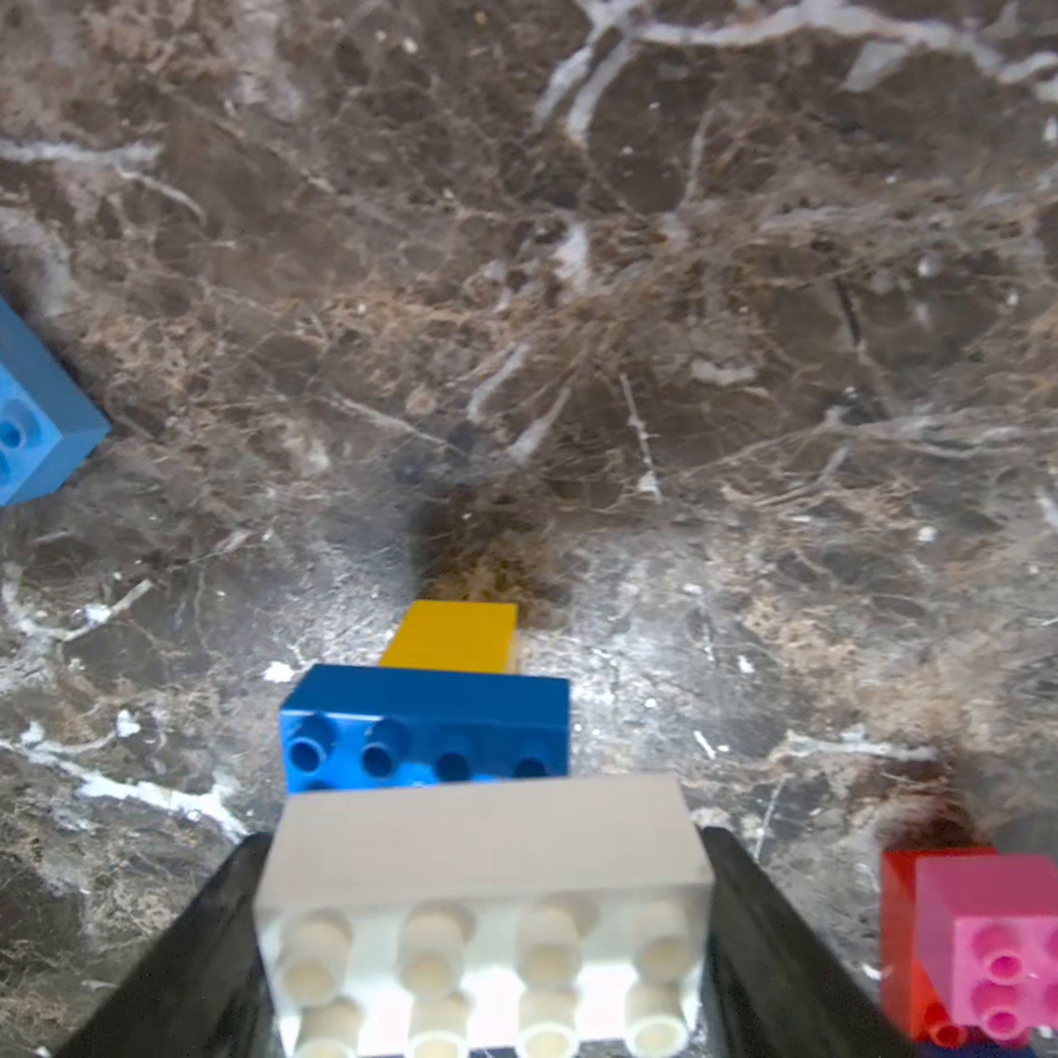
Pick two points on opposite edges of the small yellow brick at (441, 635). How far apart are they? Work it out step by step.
Real span ≈ 3.2 cm
Edge pixels: (396, 634), (517, 639)
Span in pixels = √((517 - 396)² + (639 - 634)²) = 121 px
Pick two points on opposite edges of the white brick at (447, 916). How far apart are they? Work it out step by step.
Real span ≈ 6.1 cm
Edge pixels: (257, 916), (706, 916)
Span in pixels = 706 - 257 = 449 px
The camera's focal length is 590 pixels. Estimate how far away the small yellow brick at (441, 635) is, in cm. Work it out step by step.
Depth = focal length · real span / span in pixels = 590 · 3.2 / 121 = 15.6 cm
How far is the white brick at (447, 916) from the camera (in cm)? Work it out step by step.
Depth = focal length · real span / span in pixels = 590 · 6.1 / 449 = 8.0 cm
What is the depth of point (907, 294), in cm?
14.4
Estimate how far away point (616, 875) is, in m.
0.08
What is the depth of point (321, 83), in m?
0.15
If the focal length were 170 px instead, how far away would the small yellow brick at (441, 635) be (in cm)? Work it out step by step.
Depth = focal length · real span / span in pixels = 170 · 3.2 / 121 = 4.5 cm
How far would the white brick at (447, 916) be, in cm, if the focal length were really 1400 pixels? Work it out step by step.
Depth = focal length · real span / span in pixels = 1400 · 6.1 / 449 = 19.0 cm
